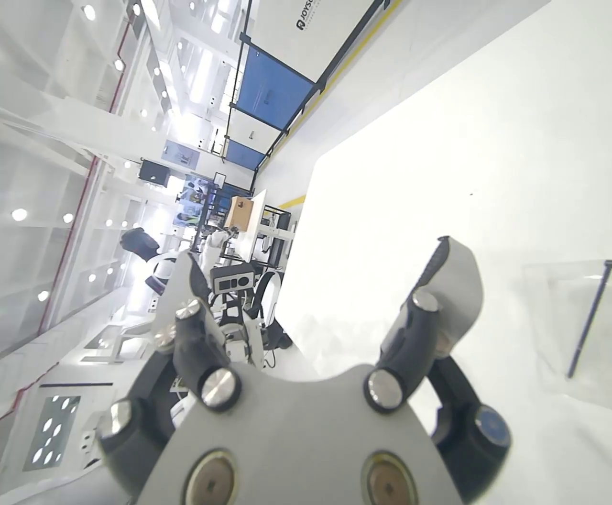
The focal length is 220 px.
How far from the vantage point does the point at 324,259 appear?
1.841 ft

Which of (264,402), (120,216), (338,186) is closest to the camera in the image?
(264,402)

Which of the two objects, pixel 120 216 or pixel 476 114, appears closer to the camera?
pixel 476 114

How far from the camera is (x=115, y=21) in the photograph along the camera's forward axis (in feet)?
10.464

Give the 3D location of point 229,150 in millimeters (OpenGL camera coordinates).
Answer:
(-2060, 1911, -4707)

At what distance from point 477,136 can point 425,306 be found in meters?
0.304

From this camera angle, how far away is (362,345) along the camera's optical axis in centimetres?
37.8

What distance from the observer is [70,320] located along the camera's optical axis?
3533 mm

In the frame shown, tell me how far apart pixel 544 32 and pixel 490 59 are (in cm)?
5.6

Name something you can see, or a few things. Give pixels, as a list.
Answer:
- clear plastic sheet [550, 297]

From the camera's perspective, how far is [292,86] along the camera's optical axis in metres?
2.973

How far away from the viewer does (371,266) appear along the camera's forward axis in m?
0.402

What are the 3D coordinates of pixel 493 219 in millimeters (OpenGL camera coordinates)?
(195, 19, -243)

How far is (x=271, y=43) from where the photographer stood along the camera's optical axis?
2.460 metres

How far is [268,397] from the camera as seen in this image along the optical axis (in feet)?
0.199

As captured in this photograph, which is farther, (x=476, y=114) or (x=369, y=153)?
(x=369, y=153)

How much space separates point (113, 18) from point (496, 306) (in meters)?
5.528

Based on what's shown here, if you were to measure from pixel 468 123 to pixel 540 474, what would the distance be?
1.211 ft
